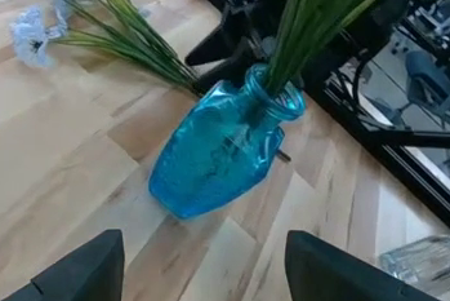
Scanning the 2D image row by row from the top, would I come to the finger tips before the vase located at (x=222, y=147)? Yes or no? No
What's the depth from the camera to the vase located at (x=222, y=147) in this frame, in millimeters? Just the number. 284
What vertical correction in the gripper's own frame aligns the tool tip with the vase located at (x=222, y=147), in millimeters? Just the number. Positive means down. 22
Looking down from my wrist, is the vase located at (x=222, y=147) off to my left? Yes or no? No
